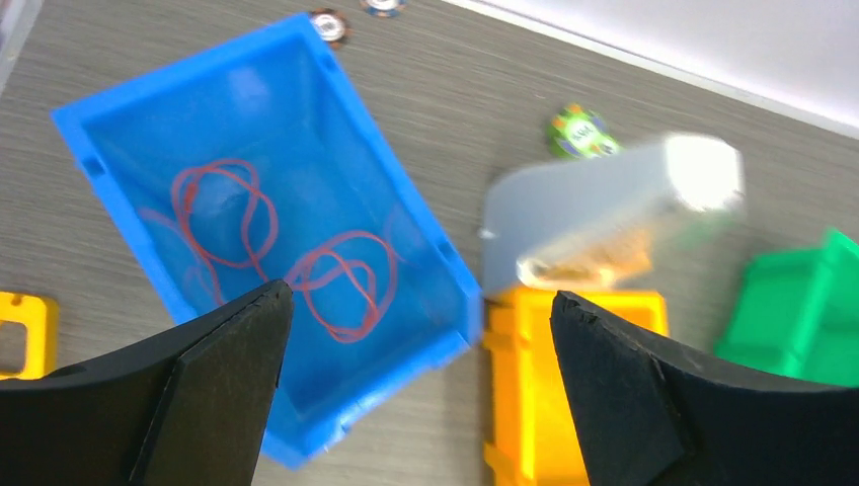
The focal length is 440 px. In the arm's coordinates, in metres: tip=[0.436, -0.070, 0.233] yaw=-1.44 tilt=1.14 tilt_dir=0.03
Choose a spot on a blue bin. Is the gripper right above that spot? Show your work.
Blue bin: at (254, 101)
Going straight down, the gripper lands at: (362, 332)
Offset right in the picture: about -0.087 m
Offset up in the picture: about 0.152 m
Picture right, in the arm's axes = (cos(yaw), sin(yaw)) = (cos(-1.44), sin(-1.44)) = (0.130, -0.991)
Picture up, in the arm's axes = (-sin(yaw), cos(yaw)) = (0.991, 0.130)
Move = offset right * picture right + offset up * picture up = -0.087 * (0.130, -0.991) + 0.152 * (0.991, 0.130) = (0.139, 0.106) m
Goal = tip + move = (0.436, -0.070) + (0.139, 0.106) = (0.575, 0.036) m
Length of the move = sqrt(0.139^2 + 0.106^2) = 0.175 m
Lined up (within 0.02 m)? 0.175 >= 0.02, so no
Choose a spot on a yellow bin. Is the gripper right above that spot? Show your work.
Yellow bin: at (532, 455)
Going straight down, the gripper lands at: (362, 332)
Offset right in the picture: about 0.107 m
Offset up in the picture: about -0.082 m
Picture right, in the arm's axes = (cos(yaw), sin(yaw)) = (cos(-1.44), sin(-1.44)) = (0.130, -0.991)
Picture up, in the arm's axes = (-sin(yaw), cos(yaw)) = (0.991, 0.130)
Move = offset right * picture right + offset up * picture up = 0.107 * (0.130, -0.991) + (-0.082) * (0.991, 0.130) = (-0.067, -0.117) m
Goal = tip + move = (0.436, -0.070) + (-0.067, -0.117) = (0.369, -0.187) m
Length of the move = sqrt((-0.067)^2 + (-0.117)^2) = 0.135 m
Lined up (within 0.02 m)? 0.135 >= 0.02, so no
